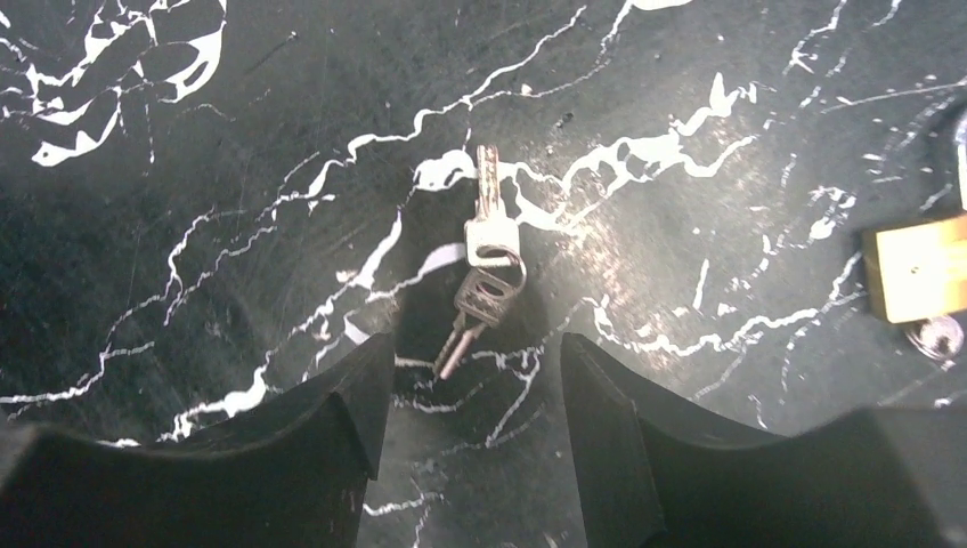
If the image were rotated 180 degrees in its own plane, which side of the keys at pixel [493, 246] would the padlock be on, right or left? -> left
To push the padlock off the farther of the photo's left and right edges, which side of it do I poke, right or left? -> right
